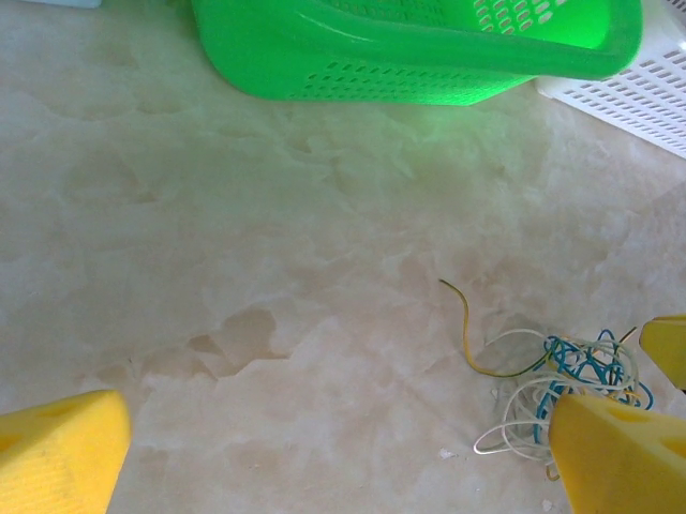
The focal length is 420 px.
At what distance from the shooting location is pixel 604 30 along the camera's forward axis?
9.25 inches

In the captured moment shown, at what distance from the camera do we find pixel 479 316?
26.0cm

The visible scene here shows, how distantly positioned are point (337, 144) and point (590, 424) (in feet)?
0.636

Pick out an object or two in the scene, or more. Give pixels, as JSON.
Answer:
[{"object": "cables", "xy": [557, 375]}]

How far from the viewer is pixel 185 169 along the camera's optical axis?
198 mm

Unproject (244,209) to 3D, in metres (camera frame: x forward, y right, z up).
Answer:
(0.207, -0.045, 0.025)

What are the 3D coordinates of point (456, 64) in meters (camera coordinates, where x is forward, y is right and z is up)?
(0.164, 0.047, 0.077)

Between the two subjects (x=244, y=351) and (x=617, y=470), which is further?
(x=244, y=351)

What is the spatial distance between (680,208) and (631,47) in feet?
0.877

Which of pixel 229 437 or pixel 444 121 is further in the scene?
pixel 444 121

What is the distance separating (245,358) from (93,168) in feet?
0.347

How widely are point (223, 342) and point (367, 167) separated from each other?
128 mm

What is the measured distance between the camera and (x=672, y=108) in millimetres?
324

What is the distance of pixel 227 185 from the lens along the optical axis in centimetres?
20.6

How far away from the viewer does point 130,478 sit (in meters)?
0.161

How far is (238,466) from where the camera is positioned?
7.04 inches

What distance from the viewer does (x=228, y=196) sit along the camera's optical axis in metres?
0.205

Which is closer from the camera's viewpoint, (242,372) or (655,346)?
(242,372)
